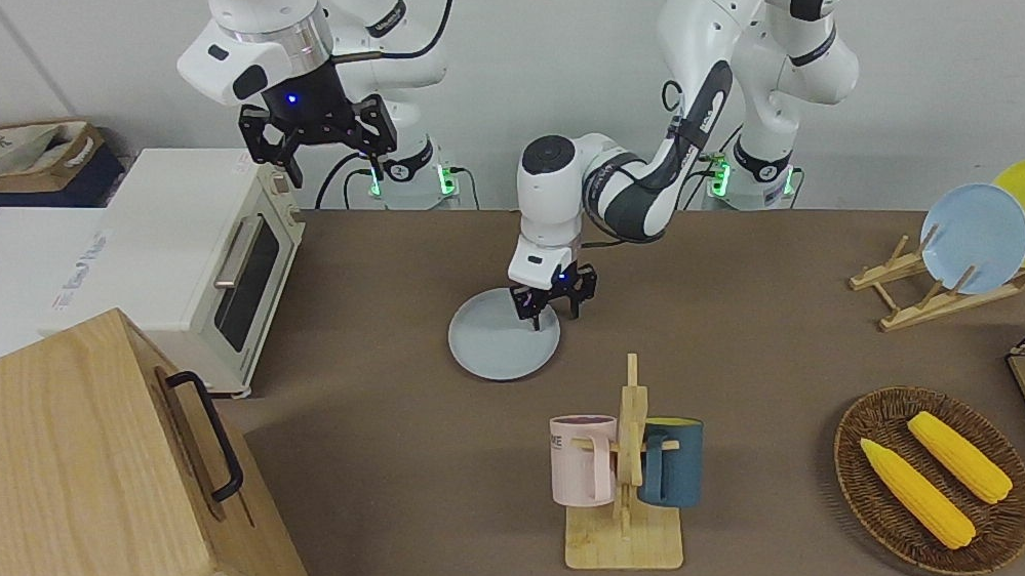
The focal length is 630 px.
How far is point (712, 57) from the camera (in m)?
0.799
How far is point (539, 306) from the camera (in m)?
1.018
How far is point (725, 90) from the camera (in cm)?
82.1
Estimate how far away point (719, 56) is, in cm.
80.6
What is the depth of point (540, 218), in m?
0.848
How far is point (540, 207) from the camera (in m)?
0.831
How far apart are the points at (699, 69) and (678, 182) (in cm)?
14.4
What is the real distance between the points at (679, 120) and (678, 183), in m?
0.082
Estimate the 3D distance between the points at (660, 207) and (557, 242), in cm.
15.3
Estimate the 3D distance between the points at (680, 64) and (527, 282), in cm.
35.3
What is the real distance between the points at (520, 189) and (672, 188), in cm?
20.2
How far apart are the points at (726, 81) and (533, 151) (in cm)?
26.8
